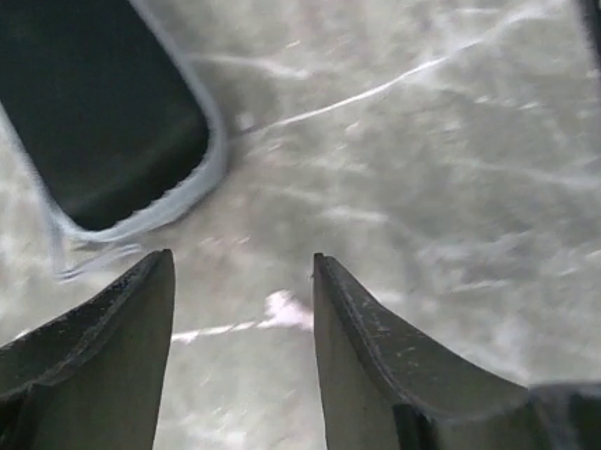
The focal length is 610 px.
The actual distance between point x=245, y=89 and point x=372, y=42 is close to 6 cm.
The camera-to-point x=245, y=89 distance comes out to 26 cm.
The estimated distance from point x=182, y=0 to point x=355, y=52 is 9 cm.
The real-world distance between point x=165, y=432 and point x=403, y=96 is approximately 17 cm.
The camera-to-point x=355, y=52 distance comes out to 25 cm.
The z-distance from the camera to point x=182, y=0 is 27 cm.
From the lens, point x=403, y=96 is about 24 cm away.
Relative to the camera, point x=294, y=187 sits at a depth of 25 cm.
